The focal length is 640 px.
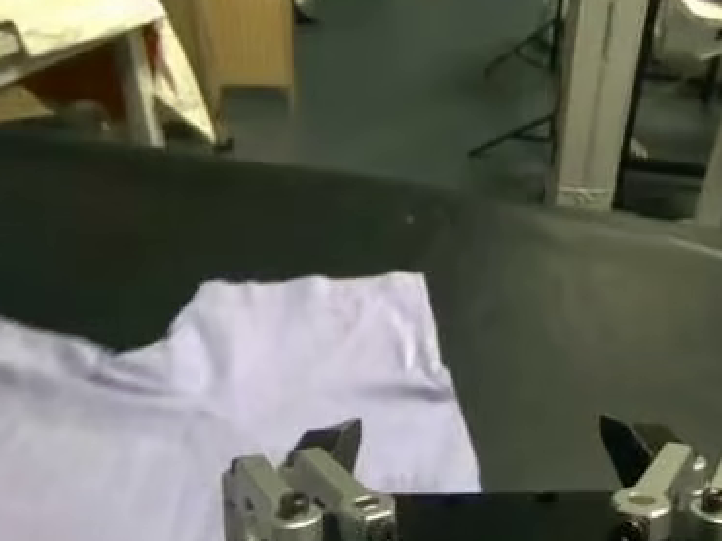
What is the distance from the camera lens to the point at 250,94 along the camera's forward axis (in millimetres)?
2955

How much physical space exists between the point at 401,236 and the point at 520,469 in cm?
22.3

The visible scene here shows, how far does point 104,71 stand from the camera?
130.1cm

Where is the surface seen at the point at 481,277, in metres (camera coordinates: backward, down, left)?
(-0.446, 0.005, -0.086)

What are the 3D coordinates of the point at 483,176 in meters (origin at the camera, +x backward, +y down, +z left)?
(-2.267, -0.339, -0.445)

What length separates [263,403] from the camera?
0.361m

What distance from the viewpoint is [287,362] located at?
0.385 m

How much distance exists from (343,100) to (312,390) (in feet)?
8.687

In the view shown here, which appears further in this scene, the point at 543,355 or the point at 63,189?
the point at 63,189

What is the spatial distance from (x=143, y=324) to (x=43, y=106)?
1.153 metres

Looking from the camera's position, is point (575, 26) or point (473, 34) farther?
point (473, 34)

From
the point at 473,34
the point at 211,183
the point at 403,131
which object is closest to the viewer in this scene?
the point at 211,183

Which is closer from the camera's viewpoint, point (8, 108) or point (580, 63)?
point (580, 63)

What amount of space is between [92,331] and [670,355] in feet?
1.173

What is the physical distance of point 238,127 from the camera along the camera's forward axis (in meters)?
2.663

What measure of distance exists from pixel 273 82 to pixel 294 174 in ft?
7.602

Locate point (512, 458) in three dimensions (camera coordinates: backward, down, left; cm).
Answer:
(-32.1, 9.7, -7.9)

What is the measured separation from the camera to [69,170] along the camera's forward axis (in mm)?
591

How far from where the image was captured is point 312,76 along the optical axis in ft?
10.307

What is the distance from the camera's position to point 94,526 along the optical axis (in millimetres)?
305

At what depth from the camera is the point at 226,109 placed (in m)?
2.814

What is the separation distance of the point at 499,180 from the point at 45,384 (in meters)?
2.021

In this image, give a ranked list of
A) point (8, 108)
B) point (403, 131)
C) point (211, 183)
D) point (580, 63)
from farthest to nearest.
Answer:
point (403, 131), point (8, 108), point (580, 63), point (211, 183)
